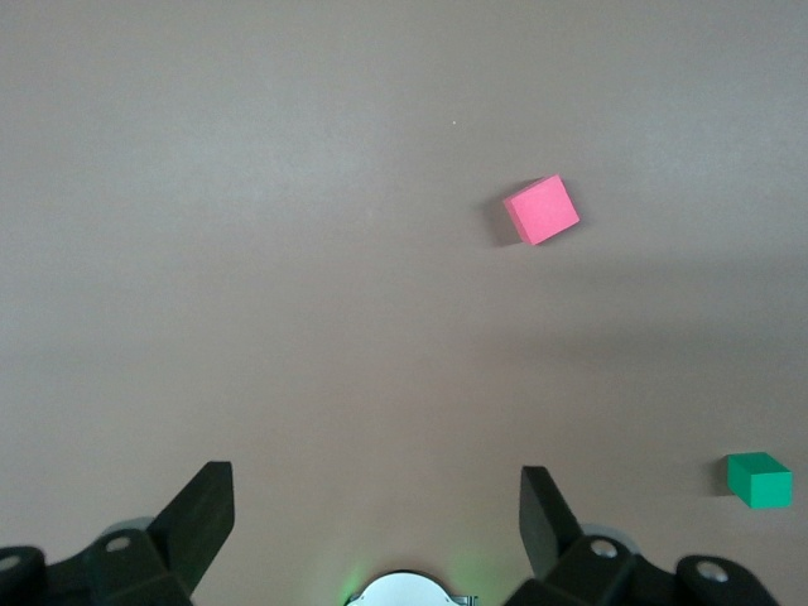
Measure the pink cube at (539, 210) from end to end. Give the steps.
Actual span ≈ 6.6 cm
Edges: (514, 224), (568, 196)
Apparent span = √((568 − 514)² + (224 − 196)²) = 61 px
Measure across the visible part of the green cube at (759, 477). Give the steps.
Actual span ≈ 7.2 cm
Edges: (759, 452), (759, 508)
Apparent span = 508 − 452 = 56 px
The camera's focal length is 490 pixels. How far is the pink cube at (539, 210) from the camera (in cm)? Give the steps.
Depth = focal length × actual span / apparent span = 490 × 6.6 / 61 = 53.0 cm
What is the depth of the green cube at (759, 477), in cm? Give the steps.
Depth = focal length × actual span / apparent span = 490 × 7.2 / 56 = 63.0 cm
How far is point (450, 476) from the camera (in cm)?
68.7
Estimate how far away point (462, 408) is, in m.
0.666
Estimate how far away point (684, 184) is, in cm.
59.2
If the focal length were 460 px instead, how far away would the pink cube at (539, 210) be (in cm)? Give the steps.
Depth = focal length × actual span / apparent span = 460 × 6.6 / 61 = 49.8 cm
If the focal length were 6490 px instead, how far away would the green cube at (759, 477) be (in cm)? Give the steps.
Depth = focal length × actual span / apparent span = 6490 × 7.2 / 56 = 834.4 cm
